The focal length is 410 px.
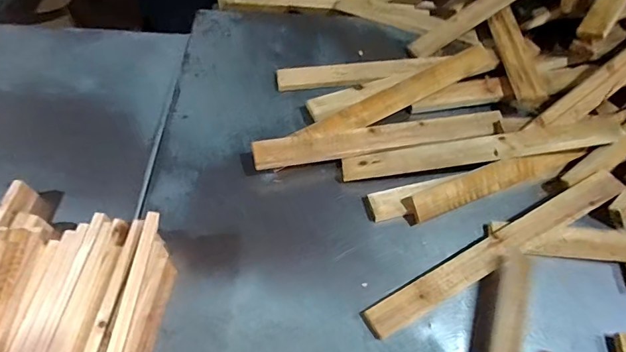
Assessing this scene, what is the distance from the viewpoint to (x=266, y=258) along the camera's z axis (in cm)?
69.6

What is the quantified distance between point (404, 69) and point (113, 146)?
0.615m

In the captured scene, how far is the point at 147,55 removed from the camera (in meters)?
0.962

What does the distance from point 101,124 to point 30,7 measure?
3.504 ft

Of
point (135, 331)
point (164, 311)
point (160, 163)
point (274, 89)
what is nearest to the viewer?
point (135, 331)

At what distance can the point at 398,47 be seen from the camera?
1.003 meters

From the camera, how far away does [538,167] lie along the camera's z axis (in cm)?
78.9

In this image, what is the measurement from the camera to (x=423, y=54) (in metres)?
0.981

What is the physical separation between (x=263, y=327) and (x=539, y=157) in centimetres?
59.0

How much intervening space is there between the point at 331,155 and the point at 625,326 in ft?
1.853

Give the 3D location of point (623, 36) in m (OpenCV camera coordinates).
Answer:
(0.658, -0.292, 0.914)

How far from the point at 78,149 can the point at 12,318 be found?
352 mm

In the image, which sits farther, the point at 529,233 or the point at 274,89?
the point at 274,89

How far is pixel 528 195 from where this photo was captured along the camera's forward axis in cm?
80.1

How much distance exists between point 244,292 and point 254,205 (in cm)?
16.0

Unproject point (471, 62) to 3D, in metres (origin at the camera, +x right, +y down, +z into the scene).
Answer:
(0.331, -0.234, 0.891)

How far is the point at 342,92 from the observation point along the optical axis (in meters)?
0.871

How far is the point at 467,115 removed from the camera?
87.3cm

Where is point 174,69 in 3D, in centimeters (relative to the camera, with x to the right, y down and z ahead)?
(-30.7, -23.1, 92.8)

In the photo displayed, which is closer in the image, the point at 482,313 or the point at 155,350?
the point at 155,350

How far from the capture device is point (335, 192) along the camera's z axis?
30.48 inches

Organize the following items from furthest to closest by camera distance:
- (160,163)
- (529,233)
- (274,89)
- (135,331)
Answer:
1. (274,89)
2. (160,163)
3. (529,233)
4. (135,331)

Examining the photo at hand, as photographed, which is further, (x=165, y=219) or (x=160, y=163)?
(x=160, y=163)
